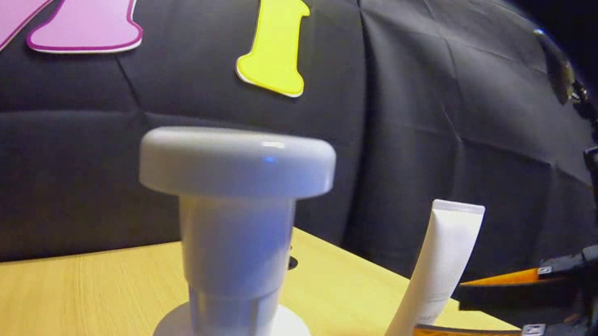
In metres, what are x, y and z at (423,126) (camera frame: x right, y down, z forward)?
(0.384, -0.160, 0.730)

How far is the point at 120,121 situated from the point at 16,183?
166mm

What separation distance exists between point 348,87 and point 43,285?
740mm

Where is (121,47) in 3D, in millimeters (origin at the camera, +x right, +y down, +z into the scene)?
(-201, -191, 244)

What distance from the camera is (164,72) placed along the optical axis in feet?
0.979

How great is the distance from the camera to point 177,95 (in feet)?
1.047

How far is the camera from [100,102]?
24.9cm

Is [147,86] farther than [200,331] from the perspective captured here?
Yes

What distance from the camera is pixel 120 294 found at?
0.737ft

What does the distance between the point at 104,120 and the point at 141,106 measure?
5.2 centimetres

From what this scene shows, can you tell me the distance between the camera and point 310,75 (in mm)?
515

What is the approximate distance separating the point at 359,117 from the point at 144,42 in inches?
21.14

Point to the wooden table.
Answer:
(77, 305)

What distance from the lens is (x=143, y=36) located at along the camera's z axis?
0.874ft

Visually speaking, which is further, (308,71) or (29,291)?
(308,71)

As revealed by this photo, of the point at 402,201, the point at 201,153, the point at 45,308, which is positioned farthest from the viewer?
the point at 402,201

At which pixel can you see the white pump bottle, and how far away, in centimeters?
(234, 280), 5.0 centimeters

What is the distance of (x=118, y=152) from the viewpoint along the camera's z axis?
27.6 cm

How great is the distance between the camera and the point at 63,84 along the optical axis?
0.203 m
